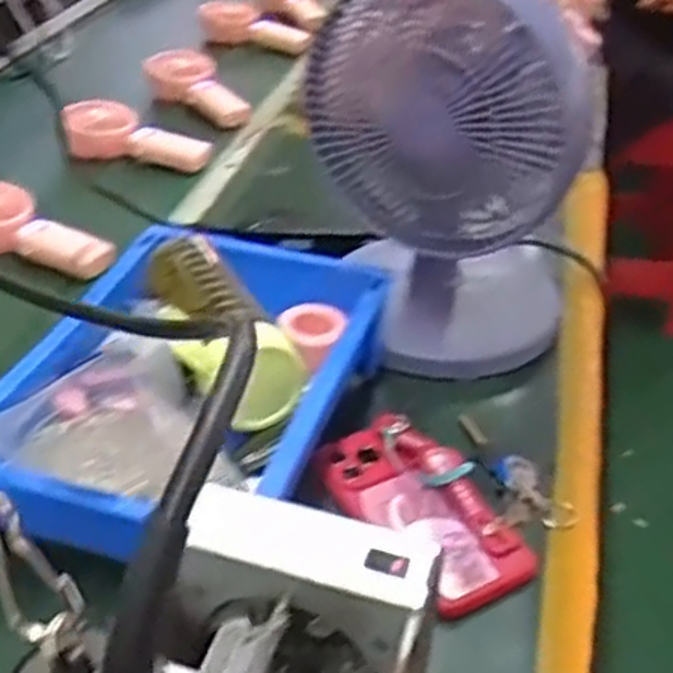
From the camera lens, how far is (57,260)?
868mm

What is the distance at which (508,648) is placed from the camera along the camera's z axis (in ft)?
1.819

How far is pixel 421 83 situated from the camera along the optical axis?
68.8 centimetres

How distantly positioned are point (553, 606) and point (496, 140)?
0.308 metres

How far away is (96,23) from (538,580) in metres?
1.349

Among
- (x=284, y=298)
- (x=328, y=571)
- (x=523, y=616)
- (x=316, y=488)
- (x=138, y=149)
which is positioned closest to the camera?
(x=328, y=571)

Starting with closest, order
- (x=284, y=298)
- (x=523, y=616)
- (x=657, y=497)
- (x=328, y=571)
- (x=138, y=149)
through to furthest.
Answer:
1. (x=328, y=571)
2. (x=523, y=616)
3. (x=284, y=298)
4. (x=138, y=149)
5. (x=657, y=497)

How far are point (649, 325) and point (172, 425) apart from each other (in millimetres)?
1685

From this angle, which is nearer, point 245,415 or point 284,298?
point 245,415

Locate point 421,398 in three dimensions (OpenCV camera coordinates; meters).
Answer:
(0.069, 0.051, 0.764)

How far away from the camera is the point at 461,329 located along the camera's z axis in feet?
2.568

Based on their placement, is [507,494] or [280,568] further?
[507,494]

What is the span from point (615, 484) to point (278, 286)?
1.685 meters

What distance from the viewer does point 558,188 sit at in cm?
64.3

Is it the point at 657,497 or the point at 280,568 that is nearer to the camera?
the point at 280,568

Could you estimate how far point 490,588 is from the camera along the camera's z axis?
570 mm

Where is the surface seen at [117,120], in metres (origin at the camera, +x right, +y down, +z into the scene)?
(-0.251, -0.247, 1.073)

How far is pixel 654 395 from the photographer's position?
2.150 metres

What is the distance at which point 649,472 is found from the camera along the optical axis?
220.5cm

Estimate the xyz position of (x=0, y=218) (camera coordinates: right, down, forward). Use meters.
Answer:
(-0.328, -0.115, 0.907)

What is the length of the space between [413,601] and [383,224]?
1.304 ft

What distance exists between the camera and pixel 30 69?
1312 millimetres

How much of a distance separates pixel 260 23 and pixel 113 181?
0.401m
